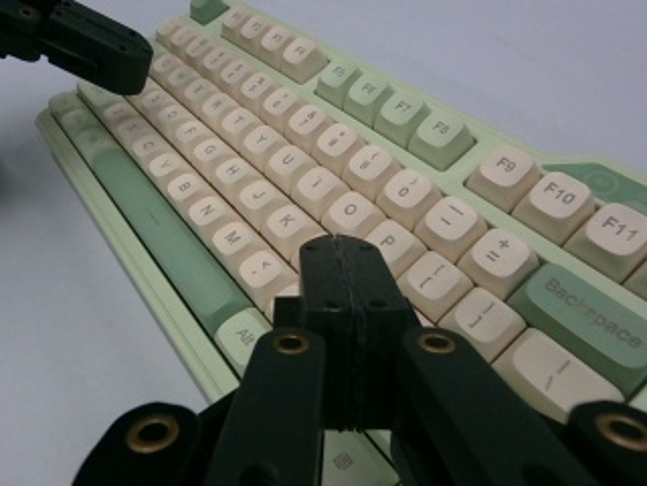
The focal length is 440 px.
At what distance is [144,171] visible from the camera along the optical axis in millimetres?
196

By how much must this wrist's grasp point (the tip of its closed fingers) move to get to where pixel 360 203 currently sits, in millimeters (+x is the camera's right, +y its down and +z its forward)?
(11, -21, 46)

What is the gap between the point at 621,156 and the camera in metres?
0.192

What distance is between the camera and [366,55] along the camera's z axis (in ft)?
0.862

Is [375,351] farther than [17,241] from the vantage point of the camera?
No

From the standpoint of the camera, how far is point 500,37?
0.252 meters

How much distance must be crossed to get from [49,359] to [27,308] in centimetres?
3.3

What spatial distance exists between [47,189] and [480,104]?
0.783 ft

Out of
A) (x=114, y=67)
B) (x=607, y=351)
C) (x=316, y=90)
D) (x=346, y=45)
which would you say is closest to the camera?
(x=607, y=351)

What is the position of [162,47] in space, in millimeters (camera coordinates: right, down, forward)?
(-94, -114, 249)

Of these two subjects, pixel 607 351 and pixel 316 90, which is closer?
pixel 607 351

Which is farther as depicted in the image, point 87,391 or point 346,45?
point 346,45

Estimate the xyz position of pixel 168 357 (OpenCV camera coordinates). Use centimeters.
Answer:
(-6.1, 4.5, 17.0)

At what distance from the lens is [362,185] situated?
164 mm

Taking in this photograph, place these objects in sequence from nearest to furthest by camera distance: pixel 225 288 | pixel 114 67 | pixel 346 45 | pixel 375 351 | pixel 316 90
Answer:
pixel 375 351 < pixel 225 288 < pixel 114 67 < pixel 316 90 < pixel 346 45

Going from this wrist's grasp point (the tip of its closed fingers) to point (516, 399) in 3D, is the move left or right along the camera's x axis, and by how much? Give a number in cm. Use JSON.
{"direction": "right", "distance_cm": 2.2}

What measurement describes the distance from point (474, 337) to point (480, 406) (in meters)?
0.076

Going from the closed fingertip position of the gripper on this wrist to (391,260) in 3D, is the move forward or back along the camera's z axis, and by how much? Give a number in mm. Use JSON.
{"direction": "forward", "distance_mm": 33}

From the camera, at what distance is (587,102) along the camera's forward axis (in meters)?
0.213

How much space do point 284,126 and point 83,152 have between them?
10.4 cm

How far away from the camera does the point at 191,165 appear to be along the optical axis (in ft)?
0.647

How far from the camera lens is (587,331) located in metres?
0.120

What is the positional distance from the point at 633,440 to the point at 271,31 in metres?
0.222

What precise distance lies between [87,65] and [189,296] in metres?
0.109

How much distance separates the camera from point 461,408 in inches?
2.15

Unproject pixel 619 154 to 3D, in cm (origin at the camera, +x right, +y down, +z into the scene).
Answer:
(12.5, -3.7, 19.3)

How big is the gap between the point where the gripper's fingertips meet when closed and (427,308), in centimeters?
4.0
